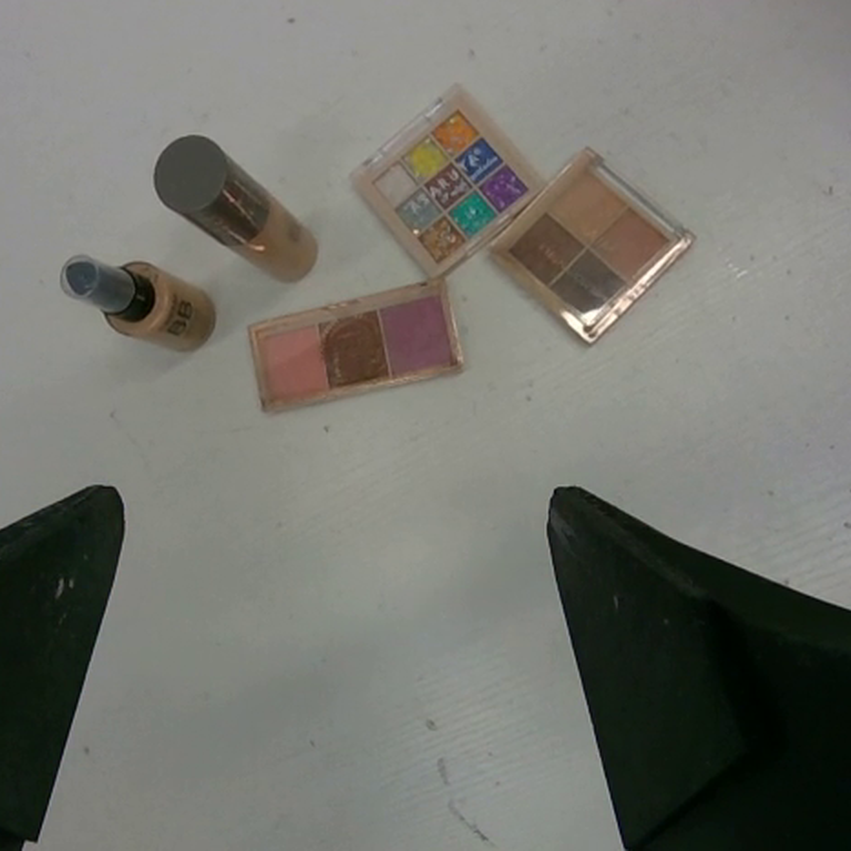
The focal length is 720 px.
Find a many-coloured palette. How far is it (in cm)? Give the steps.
Position in the image: (447, 184)
Endpoints: (392, 229), (504, 135)
Apparent span = √((504 − 392)² + (229 − 135)²) = 146 px
Real span ≈ 7.1 cm
Distance from the camera = focal length × real span ÷ apparent span = 720 × 7.1 ÷ 146 = 35.0 cm
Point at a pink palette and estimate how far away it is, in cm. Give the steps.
Position in the image: (389, 339)
Endpoints: (255, 367), (455, 324)
Apparent span = √((455 − 255)² + (367 − 324)²) = 205 px
Real span ≈ 10.5 cm
Distance from the camera = focal length × real span ÷ apparent span = 720 × 10.5 ÷ 205 = 36.9 cm
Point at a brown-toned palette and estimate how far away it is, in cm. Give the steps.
Position in the image: (587, 248)
Endpoints: (537, 298), (640, 194)
Apparent span = √((640 − 537)² + (298 − 194)²) = 146 px
Real span ≈ 6.8 cm
Distance from the camera = focal length × real span ÷ apparent span = 720 × 6.8 ÷ 146 = 33.5 cm
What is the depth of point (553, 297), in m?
0.338
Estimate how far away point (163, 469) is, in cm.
38.5
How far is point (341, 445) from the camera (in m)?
0.363
